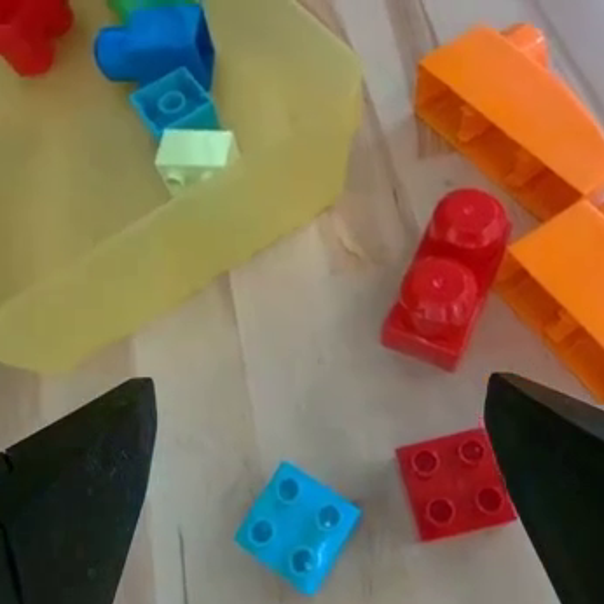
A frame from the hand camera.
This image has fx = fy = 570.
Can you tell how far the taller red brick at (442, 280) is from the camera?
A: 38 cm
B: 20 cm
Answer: B
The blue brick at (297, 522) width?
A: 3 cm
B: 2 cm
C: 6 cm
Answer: A
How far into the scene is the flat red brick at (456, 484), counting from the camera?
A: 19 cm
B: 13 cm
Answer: A
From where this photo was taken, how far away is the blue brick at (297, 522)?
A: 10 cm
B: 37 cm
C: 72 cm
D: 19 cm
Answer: D
